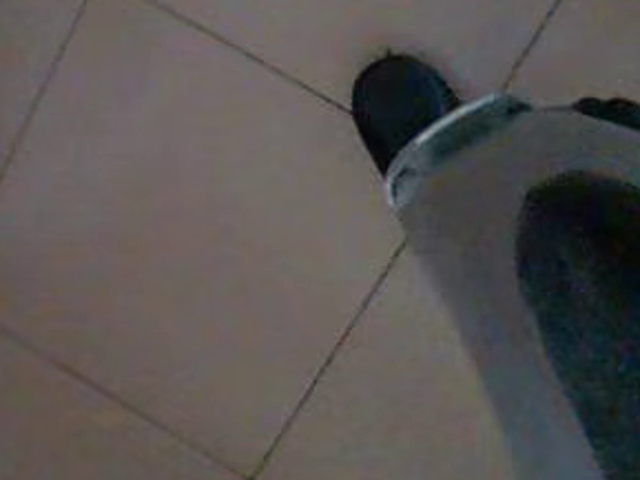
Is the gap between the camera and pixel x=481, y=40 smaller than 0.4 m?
no
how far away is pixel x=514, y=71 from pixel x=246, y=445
About 0.346 m apart.
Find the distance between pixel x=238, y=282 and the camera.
Somewhere near 0.674 m.
